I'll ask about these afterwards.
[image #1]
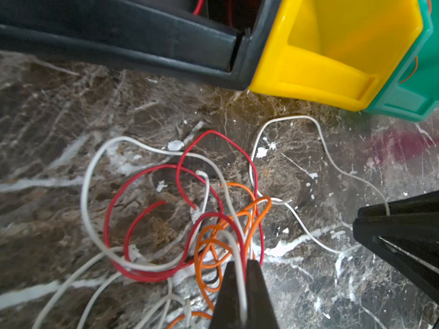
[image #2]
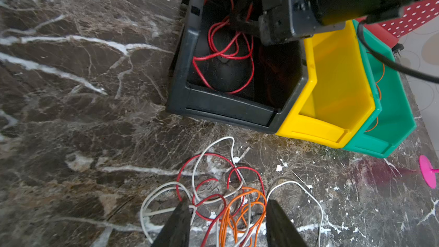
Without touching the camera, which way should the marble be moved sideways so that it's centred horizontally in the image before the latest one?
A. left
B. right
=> B
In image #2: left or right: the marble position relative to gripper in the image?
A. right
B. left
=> B
